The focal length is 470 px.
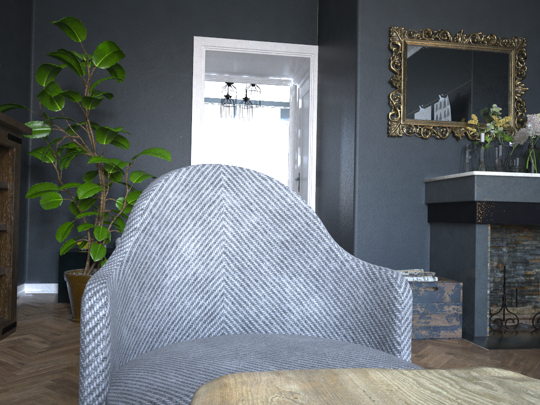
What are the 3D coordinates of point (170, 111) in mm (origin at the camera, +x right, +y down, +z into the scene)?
(-888, -875, 4157)

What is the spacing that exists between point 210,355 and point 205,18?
3908mm

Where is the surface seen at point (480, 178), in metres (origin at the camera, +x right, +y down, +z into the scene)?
(1.22, -0.18, 2.71)

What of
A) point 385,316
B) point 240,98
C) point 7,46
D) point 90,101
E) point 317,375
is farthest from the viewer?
point 240,98

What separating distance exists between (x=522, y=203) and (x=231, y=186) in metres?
2.27

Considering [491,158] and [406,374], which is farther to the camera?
[491,158]

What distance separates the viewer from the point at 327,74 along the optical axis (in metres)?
4.00

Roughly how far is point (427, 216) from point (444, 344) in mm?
1019

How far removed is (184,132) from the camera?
4172mm

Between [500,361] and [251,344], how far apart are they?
5.91ft

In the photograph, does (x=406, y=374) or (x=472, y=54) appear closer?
(x=406, y=374)

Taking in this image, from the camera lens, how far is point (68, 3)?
4036mm

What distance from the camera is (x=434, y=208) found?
3.21m

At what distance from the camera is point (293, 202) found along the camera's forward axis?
45.0 inches

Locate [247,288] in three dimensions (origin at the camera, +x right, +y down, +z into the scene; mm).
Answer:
(-54, 189, 1122)

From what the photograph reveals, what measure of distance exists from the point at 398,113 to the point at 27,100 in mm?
3016

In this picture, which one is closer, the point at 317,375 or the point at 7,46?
the point at 317,375

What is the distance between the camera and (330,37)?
3.91 meters

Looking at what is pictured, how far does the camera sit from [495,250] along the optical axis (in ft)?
10.9

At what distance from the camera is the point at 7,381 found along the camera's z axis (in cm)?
188

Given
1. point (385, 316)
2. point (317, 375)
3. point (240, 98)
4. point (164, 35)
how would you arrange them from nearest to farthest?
point (317, 375) → point (385, 316) → point (164, 35) → point (240, 98)

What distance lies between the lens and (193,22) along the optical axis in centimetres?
419

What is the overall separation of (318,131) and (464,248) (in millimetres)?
1825
